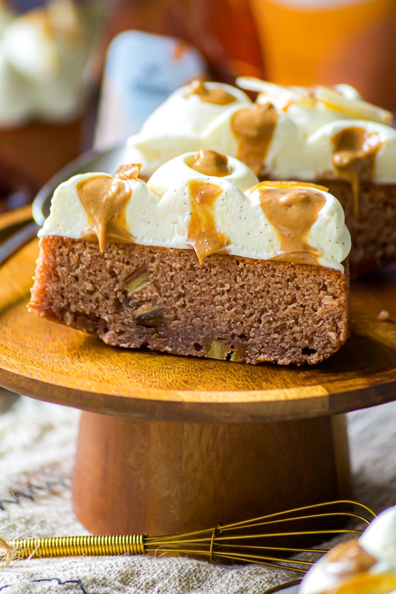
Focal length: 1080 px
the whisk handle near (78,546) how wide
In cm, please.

About 0.6 cm.

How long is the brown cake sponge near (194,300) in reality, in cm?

About 9.8 cm.

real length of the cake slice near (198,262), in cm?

About 9.4 cm.

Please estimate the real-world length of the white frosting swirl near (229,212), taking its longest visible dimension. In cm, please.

About 9.0 cm.

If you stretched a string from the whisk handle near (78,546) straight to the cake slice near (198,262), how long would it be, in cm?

About 9.5 cm.

